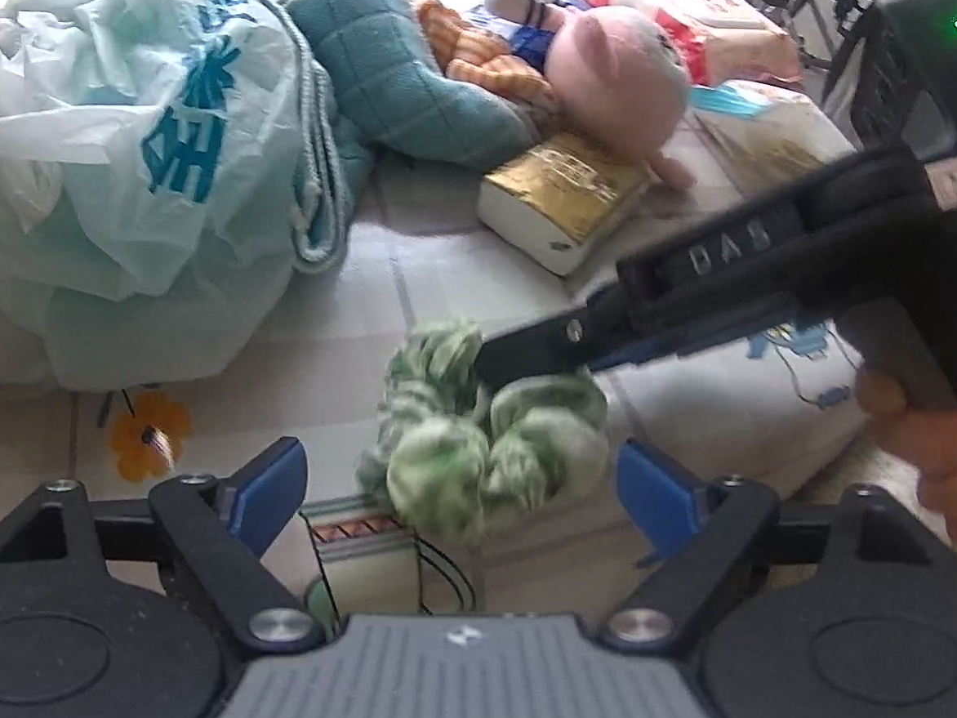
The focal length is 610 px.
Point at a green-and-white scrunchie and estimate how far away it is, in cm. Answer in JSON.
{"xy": [463, 465], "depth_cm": 15.7}
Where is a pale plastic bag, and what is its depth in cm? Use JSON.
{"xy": [91, 185], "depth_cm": 14.9}
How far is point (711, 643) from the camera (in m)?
0.055
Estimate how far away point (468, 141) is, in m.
0.284
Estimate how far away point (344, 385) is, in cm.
22.7
